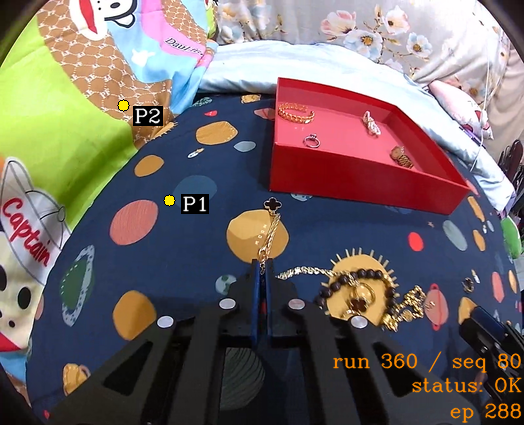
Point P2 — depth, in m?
around 0.207 m
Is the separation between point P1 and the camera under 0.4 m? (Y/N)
Y
